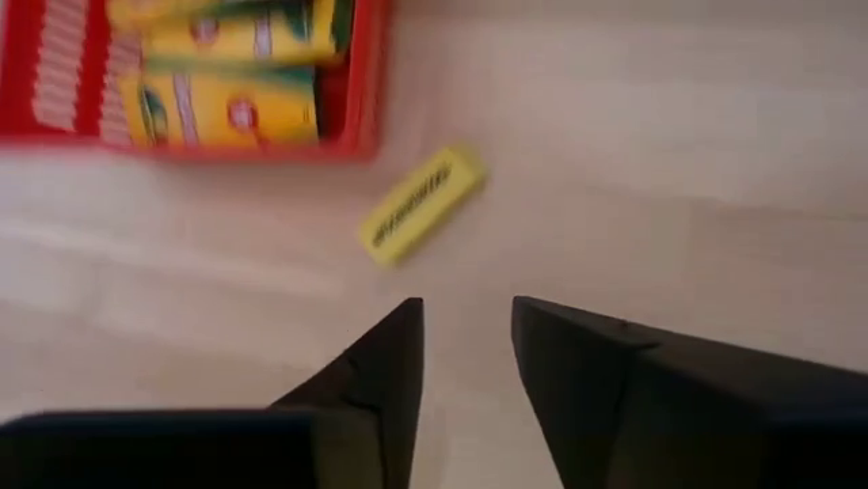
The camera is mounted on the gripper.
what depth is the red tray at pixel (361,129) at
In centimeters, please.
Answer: 17.7
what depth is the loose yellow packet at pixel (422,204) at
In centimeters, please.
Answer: 18.3
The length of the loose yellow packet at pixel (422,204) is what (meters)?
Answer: 0.061
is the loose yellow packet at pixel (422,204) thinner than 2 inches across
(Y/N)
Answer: Y.
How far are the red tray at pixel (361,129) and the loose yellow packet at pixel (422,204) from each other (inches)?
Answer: 1.5
